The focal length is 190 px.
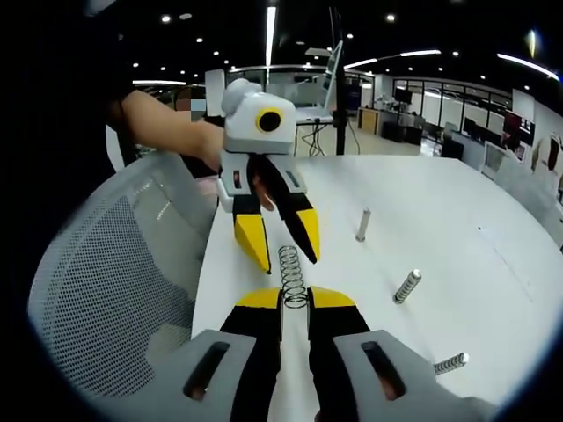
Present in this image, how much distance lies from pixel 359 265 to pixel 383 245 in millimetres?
64

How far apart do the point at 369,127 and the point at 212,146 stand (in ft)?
17.738

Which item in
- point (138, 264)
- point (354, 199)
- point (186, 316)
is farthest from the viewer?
point (354, 199)

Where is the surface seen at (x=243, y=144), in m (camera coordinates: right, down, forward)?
(-0.048, -0.066, 0.183)

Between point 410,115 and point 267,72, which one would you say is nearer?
point 410,115

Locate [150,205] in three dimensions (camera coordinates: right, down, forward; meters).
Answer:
(-0.209, -0.003, 0.226)

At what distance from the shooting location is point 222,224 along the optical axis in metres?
0.337

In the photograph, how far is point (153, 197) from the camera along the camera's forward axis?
0.773ft

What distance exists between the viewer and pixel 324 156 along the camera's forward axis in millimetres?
647

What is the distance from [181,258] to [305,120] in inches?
18.38

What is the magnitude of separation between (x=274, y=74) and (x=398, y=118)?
3.844 metres

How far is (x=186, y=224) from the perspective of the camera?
29.0cm

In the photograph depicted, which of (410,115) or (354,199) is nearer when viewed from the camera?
(354,199)

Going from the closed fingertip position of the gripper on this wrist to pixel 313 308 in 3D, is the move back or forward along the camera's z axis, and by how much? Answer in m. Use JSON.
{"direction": "back", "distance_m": 0.040}

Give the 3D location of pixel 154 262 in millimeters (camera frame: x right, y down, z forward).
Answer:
(-182, 75, 196)

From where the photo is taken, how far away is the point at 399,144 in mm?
4041

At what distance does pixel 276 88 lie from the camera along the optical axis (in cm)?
477.9

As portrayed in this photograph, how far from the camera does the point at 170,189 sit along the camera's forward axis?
27.8 centimetres

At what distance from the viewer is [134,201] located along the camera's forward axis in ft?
0.644

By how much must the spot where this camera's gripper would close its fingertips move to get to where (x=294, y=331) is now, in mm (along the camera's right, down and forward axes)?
(2, 74, 47)

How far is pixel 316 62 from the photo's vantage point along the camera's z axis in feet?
14.596

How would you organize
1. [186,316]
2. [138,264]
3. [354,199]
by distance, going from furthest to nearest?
[354,199] > [186,316] > [138,264]

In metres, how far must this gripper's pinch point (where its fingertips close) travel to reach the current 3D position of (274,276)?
0.120

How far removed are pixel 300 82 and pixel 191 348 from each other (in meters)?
5.966

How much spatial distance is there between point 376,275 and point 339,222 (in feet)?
0.413

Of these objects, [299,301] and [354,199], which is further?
[354,199]

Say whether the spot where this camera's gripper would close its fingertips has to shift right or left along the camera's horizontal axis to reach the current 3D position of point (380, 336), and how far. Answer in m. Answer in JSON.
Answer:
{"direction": "right", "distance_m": 0.031}
